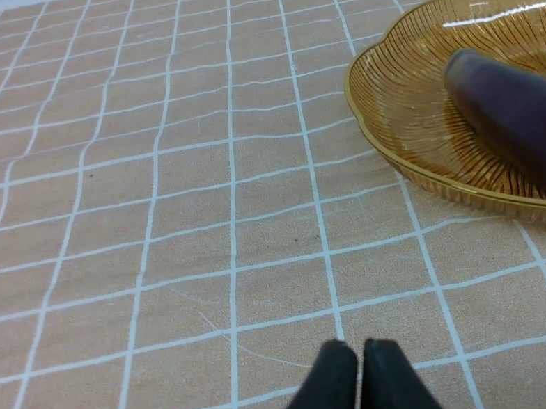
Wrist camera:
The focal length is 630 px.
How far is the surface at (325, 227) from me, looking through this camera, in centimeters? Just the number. 33.0
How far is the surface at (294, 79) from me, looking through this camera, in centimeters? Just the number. 46.3
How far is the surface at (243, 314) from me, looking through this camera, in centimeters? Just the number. 29.5
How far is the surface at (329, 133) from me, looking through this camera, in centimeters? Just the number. 39.9
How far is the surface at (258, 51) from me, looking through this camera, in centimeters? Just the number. 51.0
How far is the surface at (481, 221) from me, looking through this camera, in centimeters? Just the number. 30.5
